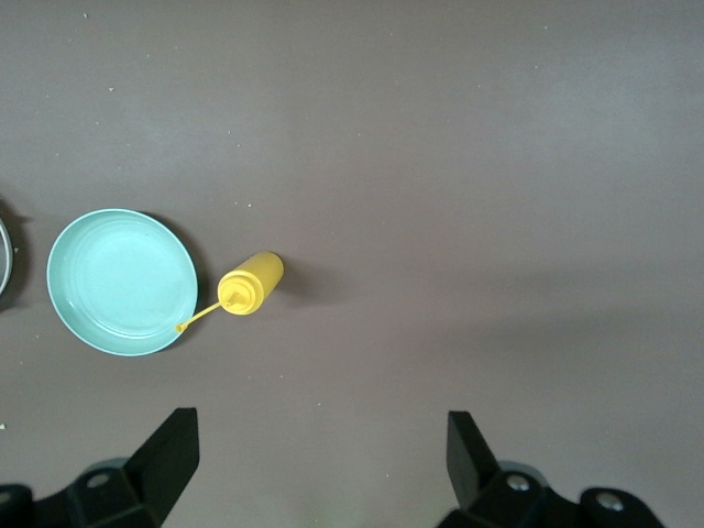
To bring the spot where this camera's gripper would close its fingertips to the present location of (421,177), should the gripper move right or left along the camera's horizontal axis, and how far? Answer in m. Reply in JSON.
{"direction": "right", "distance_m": 0.097}

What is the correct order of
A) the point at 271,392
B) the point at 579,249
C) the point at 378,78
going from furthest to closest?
the point at 271,392
the point at 579,249
the point at 378,78

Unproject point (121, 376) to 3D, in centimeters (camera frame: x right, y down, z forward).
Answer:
(-33.5, 15.9, 60.6)

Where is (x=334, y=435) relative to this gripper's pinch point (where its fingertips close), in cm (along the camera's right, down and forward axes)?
(-1.8, 18.6, 45.3)

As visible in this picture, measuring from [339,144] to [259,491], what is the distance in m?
0.518

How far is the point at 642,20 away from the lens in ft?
1.667

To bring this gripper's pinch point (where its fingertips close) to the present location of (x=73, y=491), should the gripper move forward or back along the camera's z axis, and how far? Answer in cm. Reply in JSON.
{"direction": "back", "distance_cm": 6.1}

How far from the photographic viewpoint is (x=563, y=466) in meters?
0.619

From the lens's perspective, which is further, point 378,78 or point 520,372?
point 520,372

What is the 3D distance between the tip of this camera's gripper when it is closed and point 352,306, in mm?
416

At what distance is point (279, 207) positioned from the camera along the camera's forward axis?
1.826 ft

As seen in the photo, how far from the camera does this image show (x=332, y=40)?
51.8 cm

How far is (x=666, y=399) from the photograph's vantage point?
59.7cm

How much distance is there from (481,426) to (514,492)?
0.558 meters

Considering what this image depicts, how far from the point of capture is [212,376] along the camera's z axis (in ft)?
1.980

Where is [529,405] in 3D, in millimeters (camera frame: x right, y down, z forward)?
(249, 199, 602)

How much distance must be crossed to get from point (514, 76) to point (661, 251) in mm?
302

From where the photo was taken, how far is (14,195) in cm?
56.0

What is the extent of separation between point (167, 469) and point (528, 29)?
0.584 m

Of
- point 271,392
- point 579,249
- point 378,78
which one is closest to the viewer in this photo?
point 378,78

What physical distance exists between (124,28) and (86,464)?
0.615 metres

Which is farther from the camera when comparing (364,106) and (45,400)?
(45,400)

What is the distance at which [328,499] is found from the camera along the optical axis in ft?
2.092

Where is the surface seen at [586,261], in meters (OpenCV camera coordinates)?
(0.308, -0.006, 0.562)

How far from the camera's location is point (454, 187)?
1.798 feet

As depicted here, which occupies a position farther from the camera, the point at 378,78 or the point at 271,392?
the point at 271,392

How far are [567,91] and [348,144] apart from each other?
279 millimetres
